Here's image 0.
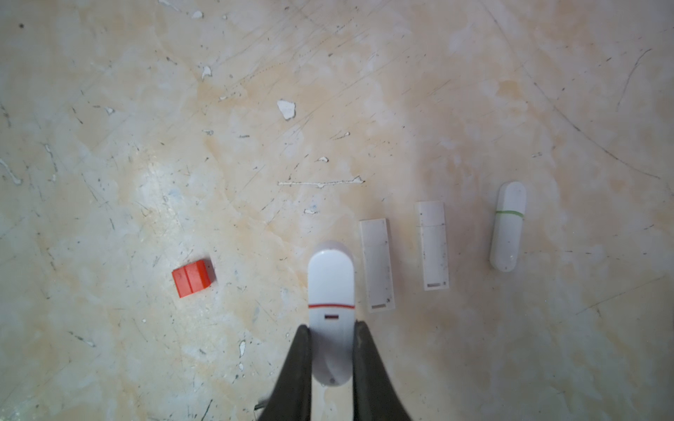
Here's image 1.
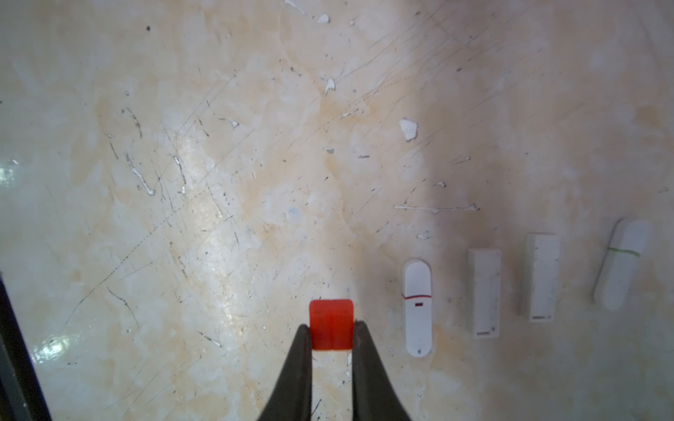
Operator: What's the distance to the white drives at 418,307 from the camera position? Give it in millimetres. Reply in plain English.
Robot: In camera coordinates, the white drives at 418,307 has a depth of 153 mm.
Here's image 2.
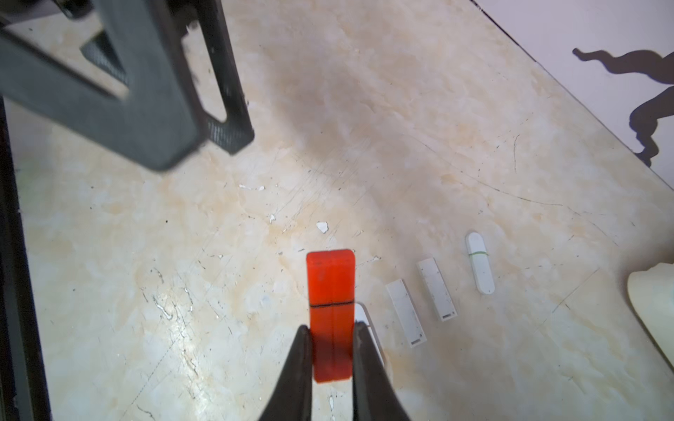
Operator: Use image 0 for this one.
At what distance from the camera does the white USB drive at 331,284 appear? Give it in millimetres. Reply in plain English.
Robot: In camera coordinates, the white USB drive at 331,284 has a depth of 87 mm.
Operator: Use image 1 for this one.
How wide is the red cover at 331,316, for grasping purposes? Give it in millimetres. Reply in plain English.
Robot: The red cover at 331,316 is roughly 17 mm across.
